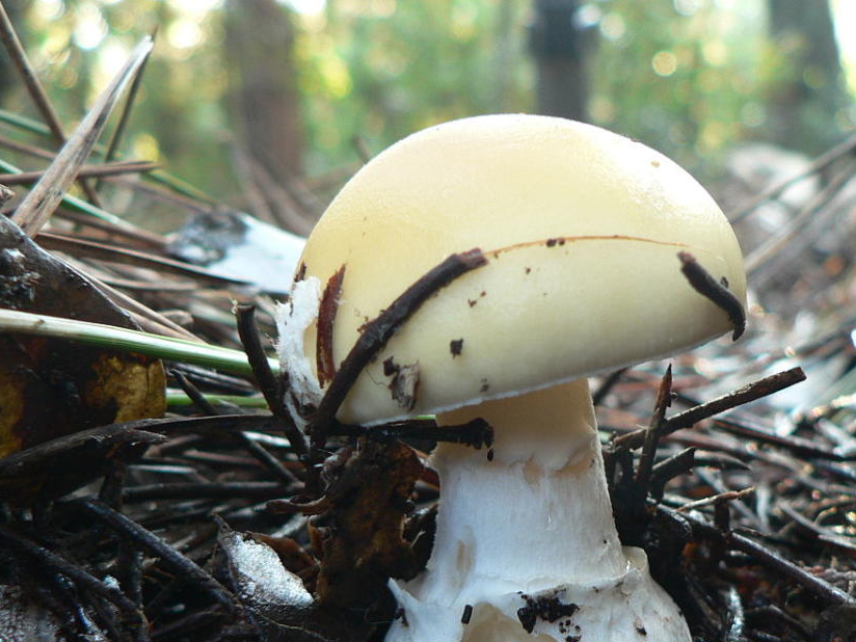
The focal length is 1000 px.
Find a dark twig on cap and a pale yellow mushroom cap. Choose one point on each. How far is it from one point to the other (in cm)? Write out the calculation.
Dark twig on cap: at (385, 332), depth ≈ 11.9 cm
Pale yellow mushroom cap: at (538, 267), depth ≈ 11.5 cm
Offset across the image ≈ 1.9 cm
Depth offset = 11.9 - 11.5 = 0.4 cm
Total distance = √(offset across the image² + depth offset²) = √(1.9² + 0.4²) = 1.9 cm
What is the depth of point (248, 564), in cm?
14.7
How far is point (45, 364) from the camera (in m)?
0.136
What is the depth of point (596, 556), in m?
0.147
